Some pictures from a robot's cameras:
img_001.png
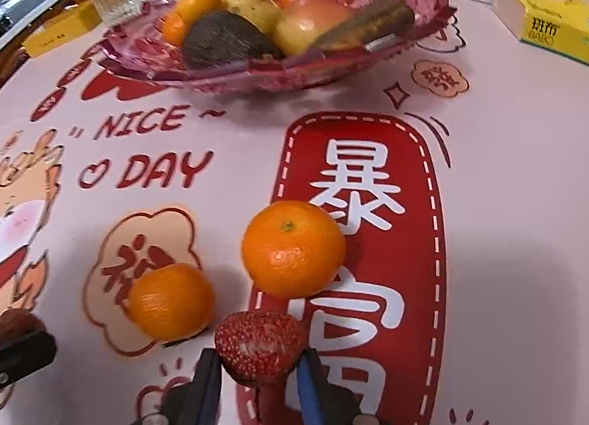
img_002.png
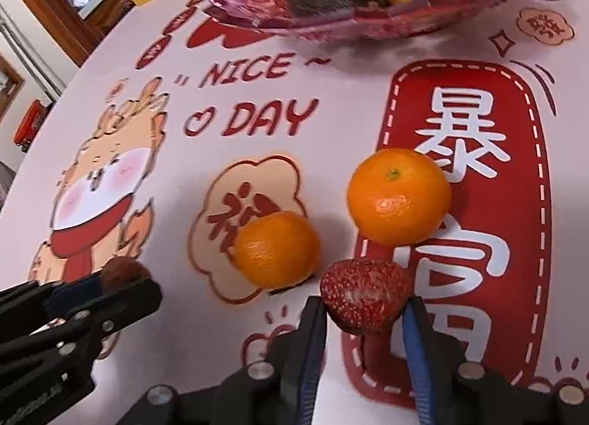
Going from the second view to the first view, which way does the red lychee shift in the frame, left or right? left
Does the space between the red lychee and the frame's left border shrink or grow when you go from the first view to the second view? grow
